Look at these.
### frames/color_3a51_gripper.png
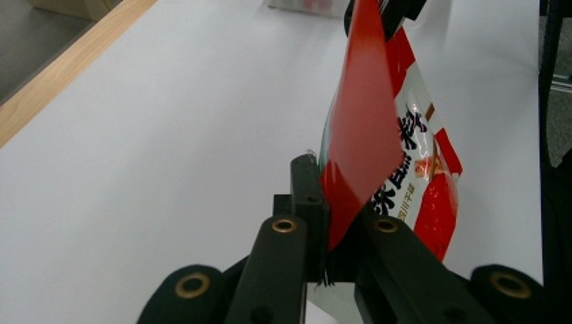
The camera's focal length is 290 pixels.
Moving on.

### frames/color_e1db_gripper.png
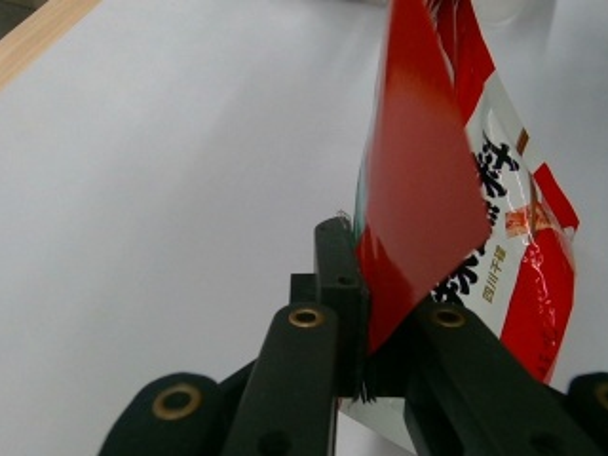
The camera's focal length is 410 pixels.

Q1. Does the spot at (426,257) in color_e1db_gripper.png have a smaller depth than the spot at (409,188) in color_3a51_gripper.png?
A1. yes

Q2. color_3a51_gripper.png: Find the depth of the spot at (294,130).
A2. ~28.8 centimetres

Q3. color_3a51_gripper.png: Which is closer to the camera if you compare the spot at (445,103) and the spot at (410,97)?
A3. the spot at (410,97)

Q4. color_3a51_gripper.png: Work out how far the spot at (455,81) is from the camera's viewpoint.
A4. ~30.3 centimetres

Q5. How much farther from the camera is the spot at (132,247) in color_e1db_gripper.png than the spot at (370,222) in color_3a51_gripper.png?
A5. 17.9 centimetres

